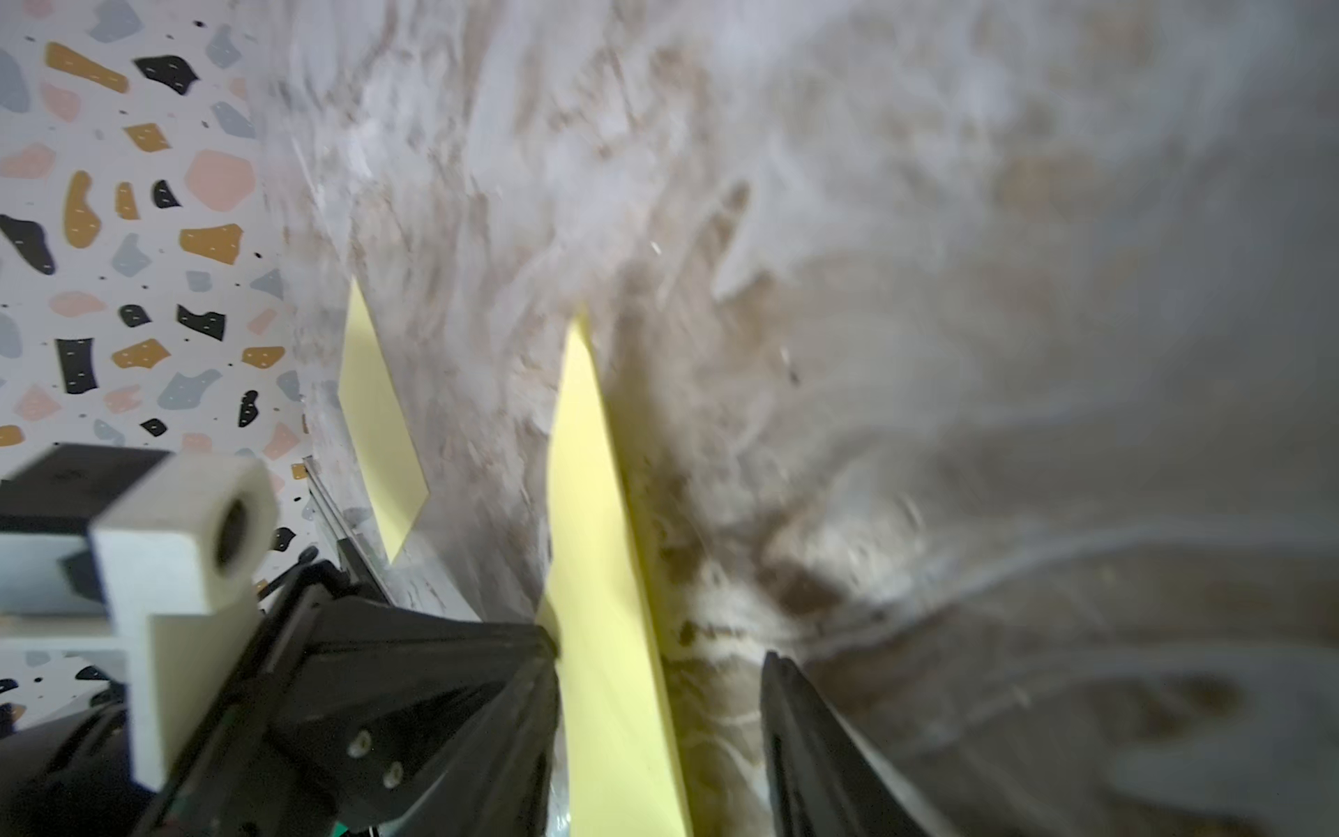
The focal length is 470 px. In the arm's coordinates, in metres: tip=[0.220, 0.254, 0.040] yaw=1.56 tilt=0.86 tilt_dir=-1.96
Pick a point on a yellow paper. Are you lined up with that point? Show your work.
Yellow paper: at (383, 446)
Going straight down, the gripper lands at: (737, 632)
Gap right in the picture ~ -0.291 m
Gap up in the picture ~ -0.010 m (as if seen from straight overhead; perspective puts the point's pixel above the landing spot)
Picture right, in the arm's axes = (cos(yaw), sin(yaw)) = (cos(1.56), sin(1.56)) = (0.011, 1.000)
Picture up, in the arm's axes = (-sin(yaw), cos(yaw)) = (-1.000, 0.011)
Move = gap right * picture right + gap up * picture up = -0.291 * (0.011, 1.000) + (-0.010) * (-1.000, 0.011) = (0.007, -0.291) m
Goal = tip + move = (0.220, 0.254) + (0.007, -0.291) = (0.227, -0.037) m
Distance to move = sqrt(0.007**2 + (-0.291)**2) = 0.291 m
Lined up (within 0.02 m)? 0.291 >= 0.02, so no
